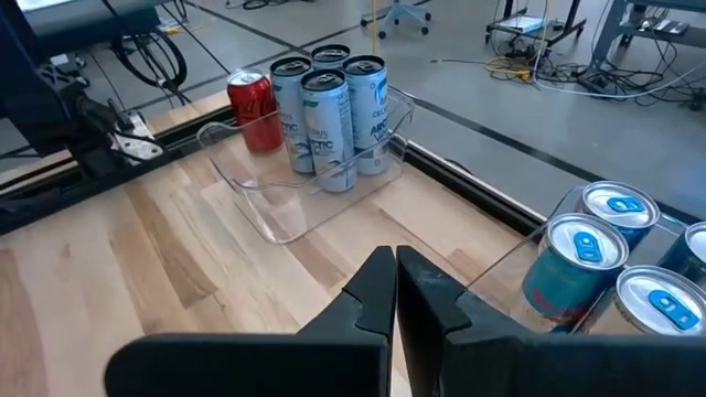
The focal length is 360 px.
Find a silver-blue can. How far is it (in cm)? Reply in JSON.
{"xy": [288, 70], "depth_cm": 45.3}
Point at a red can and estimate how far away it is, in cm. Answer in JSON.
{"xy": [250, 95], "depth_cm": 52.6}
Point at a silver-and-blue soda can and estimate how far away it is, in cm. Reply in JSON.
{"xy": [364, 67], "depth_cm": 44.0}
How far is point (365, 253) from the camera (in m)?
0.43
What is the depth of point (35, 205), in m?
0.51
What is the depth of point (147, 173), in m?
0.58
